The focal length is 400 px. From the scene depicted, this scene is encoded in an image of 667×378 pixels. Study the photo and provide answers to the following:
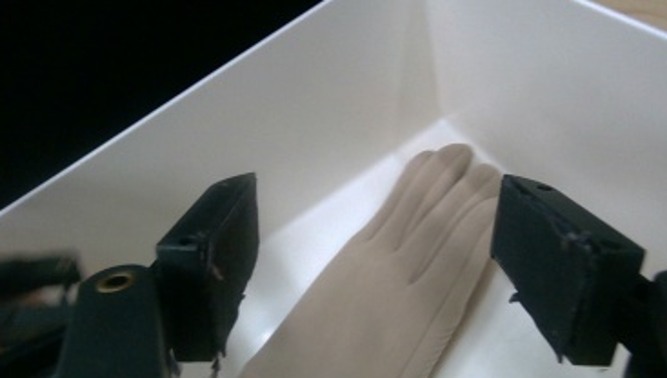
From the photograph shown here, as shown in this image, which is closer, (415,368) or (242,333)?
(415,368)

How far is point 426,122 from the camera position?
0.297 metres

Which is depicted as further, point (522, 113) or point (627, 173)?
point (522, 113)

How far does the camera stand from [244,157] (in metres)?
0.242

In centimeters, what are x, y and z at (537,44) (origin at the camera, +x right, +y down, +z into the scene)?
(9.1, -6.5, 17.5)

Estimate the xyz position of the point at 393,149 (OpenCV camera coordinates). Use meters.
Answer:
(0.046, -0.030, 0.300)

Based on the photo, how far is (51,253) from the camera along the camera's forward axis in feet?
0.714

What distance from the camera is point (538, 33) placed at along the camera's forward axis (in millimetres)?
170

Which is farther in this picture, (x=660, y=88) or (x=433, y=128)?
(x=433, y=128)

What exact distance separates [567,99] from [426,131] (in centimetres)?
12.6

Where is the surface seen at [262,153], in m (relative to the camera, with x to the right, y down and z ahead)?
(-0.044, -0.022, 0.247)

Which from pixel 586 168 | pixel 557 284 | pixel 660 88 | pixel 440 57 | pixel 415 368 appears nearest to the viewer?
pixel 557 284

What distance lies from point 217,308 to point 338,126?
20.1 centimetres

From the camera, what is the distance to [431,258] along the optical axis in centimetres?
24.0

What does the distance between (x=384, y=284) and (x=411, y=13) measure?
163 mm

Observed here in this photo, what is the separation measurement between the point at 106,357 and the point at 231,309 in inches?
1.23

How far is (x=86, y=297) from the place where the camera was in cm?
6.4

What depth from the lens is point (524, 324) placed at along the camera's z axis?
22.0 centimetres

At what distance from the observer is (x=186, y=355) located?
0.249 ft

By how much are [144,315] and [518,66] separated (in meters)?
0.199

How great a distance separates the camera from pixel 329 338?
23.6cm

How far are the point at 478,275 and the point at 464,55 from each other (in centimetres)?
13.0

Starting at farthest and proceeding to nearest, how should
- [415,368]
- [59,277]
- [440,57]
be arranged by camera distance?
[440,57], [415,368], [59,277]
